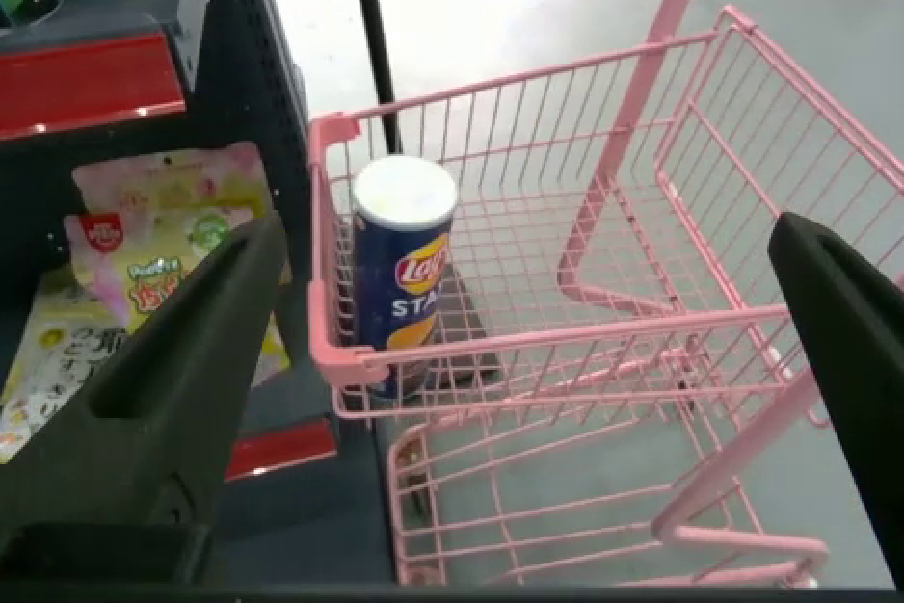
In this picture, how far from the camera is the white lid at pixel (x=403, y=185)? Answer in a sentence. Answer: The distance from the camera to the white lid at pixel (x=403, y=185) is 40.2cm.
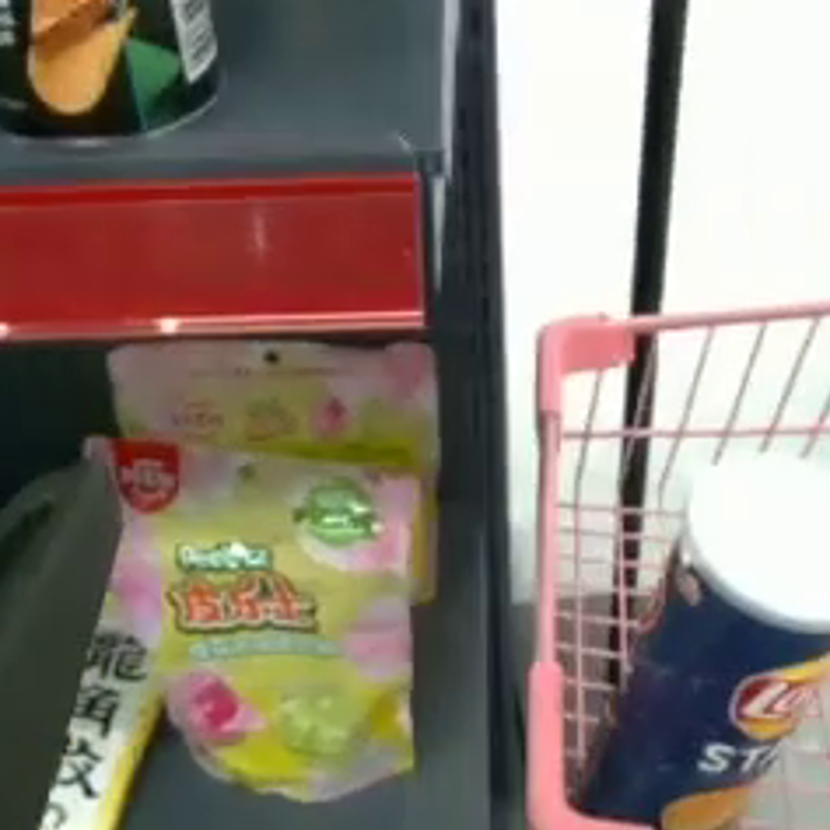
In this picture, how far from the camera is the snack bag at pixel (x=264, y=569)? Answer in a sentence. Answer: The distance from the camera to the snack bag at pixel (x=264, y=569) is 55.9cm.
